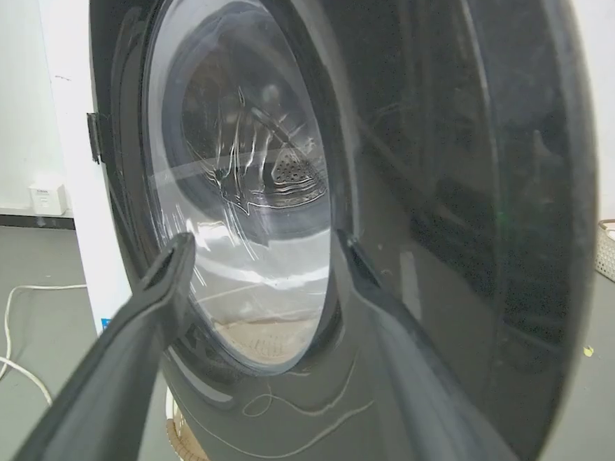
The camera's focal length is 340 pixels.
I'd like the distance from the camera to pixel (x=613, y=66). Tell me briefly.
Maybe 100.5 centimeters.
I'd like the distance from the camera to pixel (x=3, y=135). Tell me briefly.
Maybe 90.6 centimeters.
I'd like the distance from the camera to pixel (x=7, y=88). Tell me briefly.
Maybe 84.8 centimeters.
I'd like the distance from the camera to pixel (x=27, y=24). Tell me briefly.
Maybe 78.1 centimeters.
